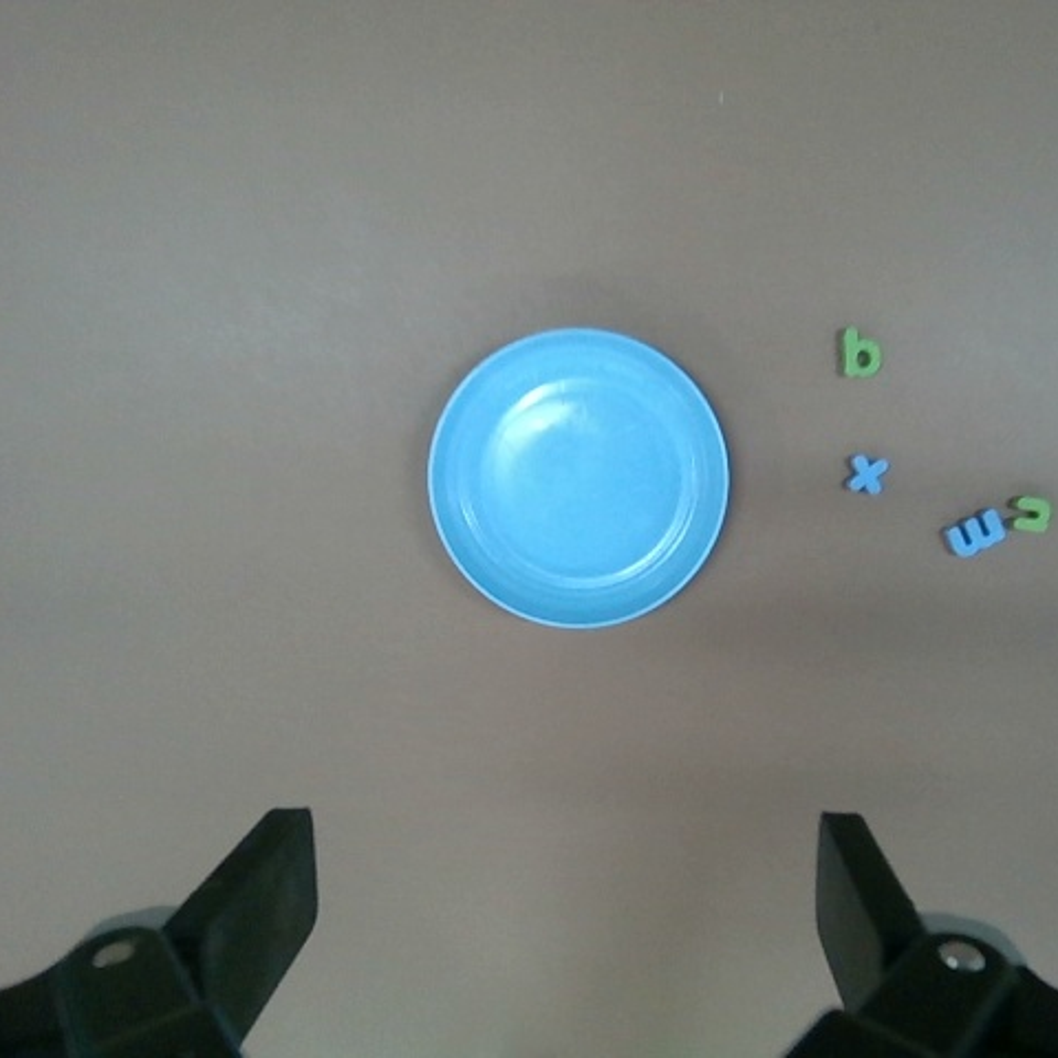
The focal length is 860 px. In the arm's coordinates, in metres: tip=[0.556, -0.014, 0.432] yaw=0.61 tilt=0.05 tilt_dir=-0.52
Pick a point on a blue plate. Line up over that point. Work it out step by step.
Blue plate: at (580, 468)
Going straight down, the gripper lands at: (592, 544)
Error right in the picture: about -0.007 m
Error up in the picture: about 0.053 m
Picture right, in the arm's axes = (cos(yaw), sin(yaw)) = (cos(0.61), sin(0.61)) = (0.820, 0.573)
Picture up, in the arm's axes = (-sin(yaw), cos(yaw)) = (-0.573, 0.820)
Move = error right * picture right + error up * picture up = -0.007 * (0.820, 0.573) + 0.053 * (-0.573, 0.820) = (-0.036, 0.039) m
Goal = tip + move = (0.556, -0.014) + (-0.036, 0.039) = (0.520, 0.025) m
Distance to move = sqrt((-0.036)^2 + 0.039^2) = 0.053 m
Already lined up (within 0.02 m)? 0.053 >= 0.02, so no
